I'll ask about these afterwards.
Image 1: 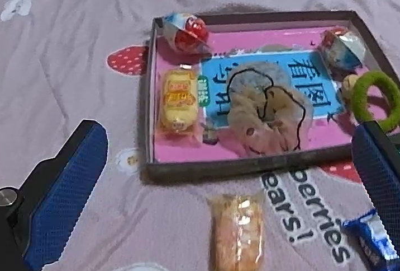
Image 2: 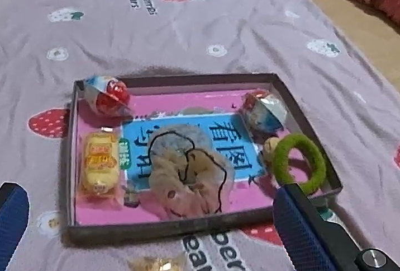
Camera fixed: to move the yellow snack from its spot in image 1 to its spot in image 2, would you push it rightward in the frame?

no

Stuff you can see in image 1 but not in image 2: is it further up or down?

down

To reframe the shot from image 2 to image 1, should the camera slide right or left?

left

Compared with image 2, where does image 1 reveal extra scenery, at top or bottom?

bottom

